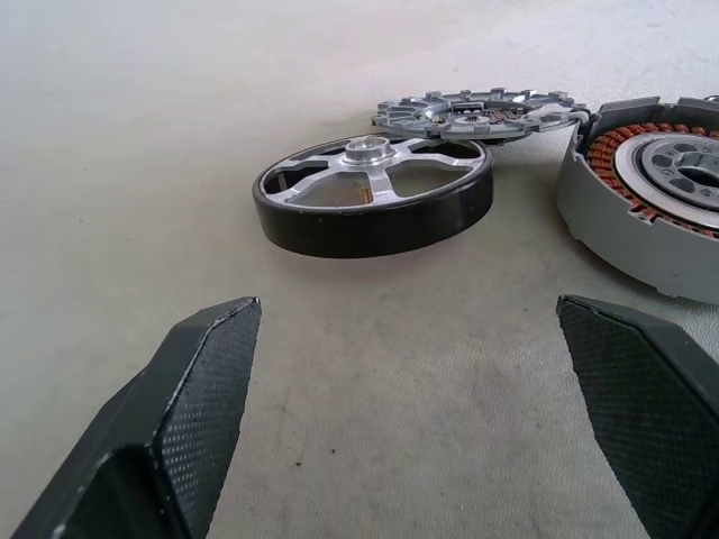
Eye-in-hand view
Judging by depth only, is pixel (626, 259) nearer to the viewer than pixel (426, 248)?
Yes.
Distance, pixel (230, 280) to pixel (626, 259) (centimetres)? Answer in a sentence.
distance from pixel (230, 280) to pixel (626, 259) is roughly 13.0 centimeters
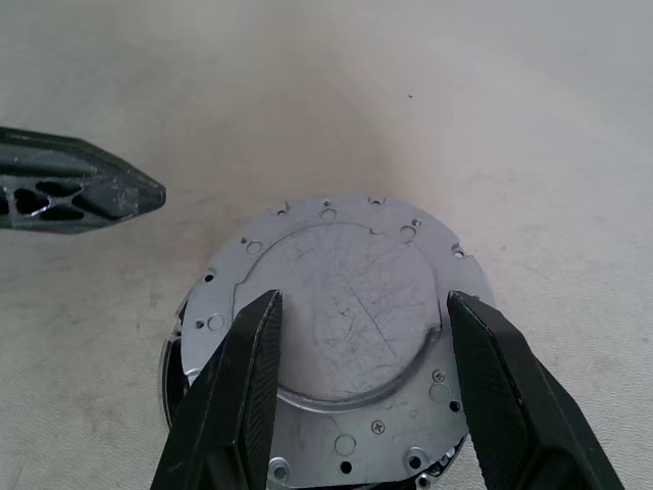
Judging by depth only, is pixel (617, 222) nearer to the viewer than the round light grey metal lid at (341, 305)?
No.
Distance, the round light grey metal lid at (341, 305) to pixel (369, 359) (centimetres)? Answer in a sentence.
distance from the round light grey metal lid at (341, 305) to pixel (369, 359) is roughly 1.5 centimeters
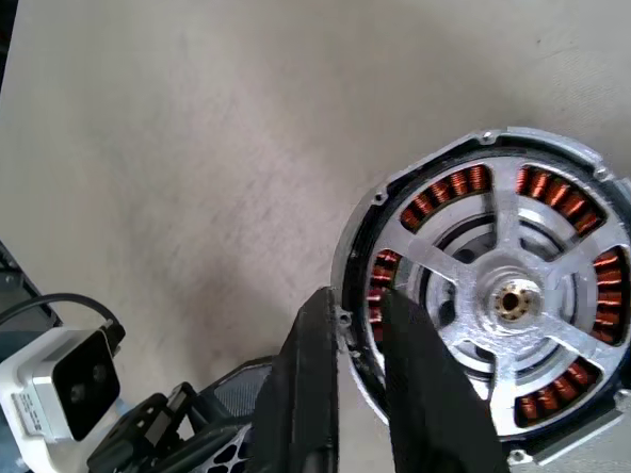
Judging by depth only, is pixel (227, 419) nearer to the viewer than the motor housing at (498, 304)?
No.
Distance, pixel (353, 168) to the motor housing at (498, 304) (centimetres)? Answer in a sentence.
distance from pixel (353, 168) to the motor housing at (498, 304) is roughly 11.3 centimeters
